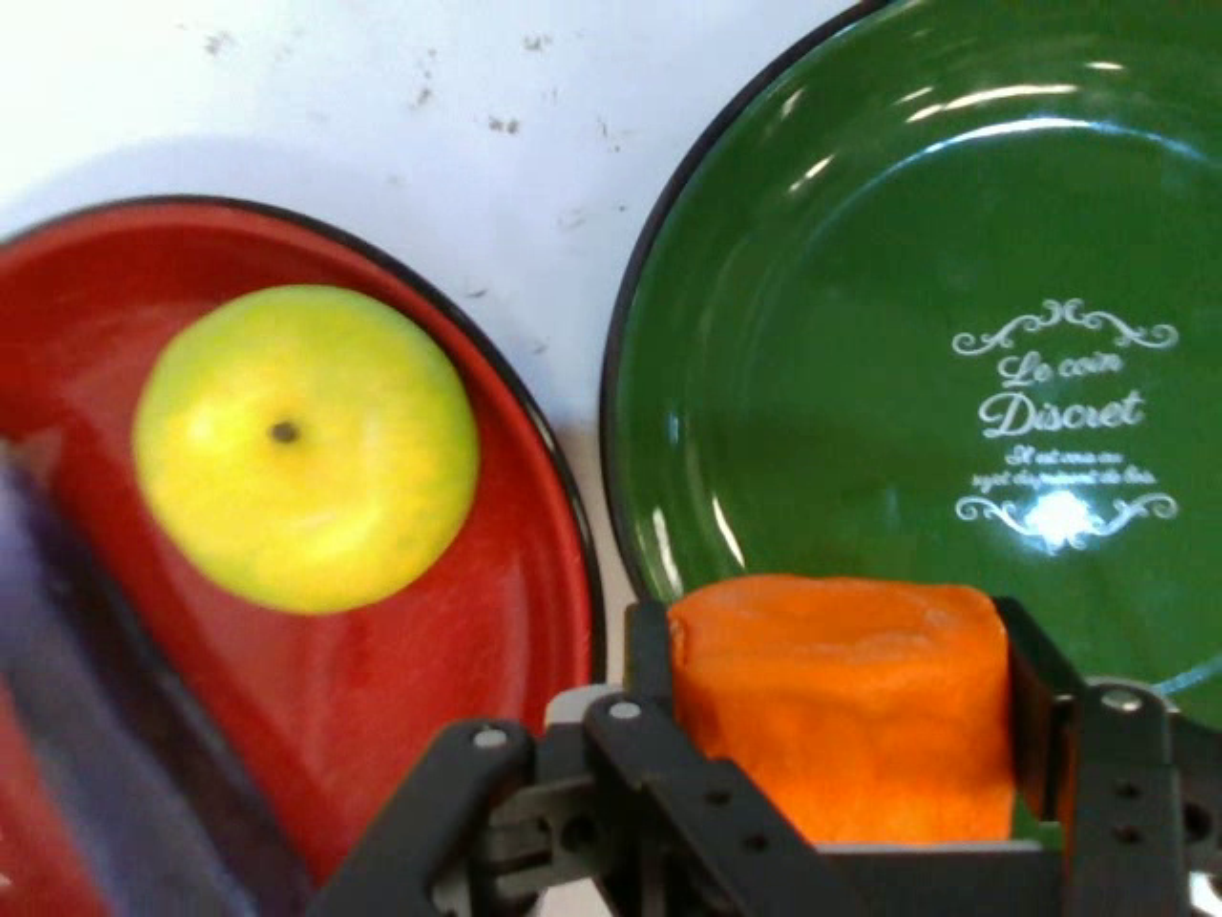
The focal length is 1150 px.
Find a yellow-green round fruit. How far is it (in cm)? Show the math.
Pixel: (308, 446)
Endpoints: (215, 310), (401, 589)
Size in pixels = sqrt((401 - 215)**2 + (589 - 310)**2) = 335 px
Actual size ~ 8.0 cm
Distance = focal length * actual size / size in pixels = 1150 * 8.0 / 335 = 27.5 cm
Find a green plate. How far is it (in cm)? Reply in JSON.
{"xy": [898, 228], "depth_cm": 31.0}
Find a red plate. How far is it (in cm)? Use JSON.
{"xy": [478, 633], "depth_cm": 33.1}
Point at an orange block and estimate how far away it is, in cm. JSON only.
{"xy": [839, 703], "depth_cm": 15.5}
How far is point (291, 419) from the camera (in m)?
0.269
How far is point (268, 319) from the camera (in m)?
0.272
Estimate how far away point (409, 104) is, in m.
0.340
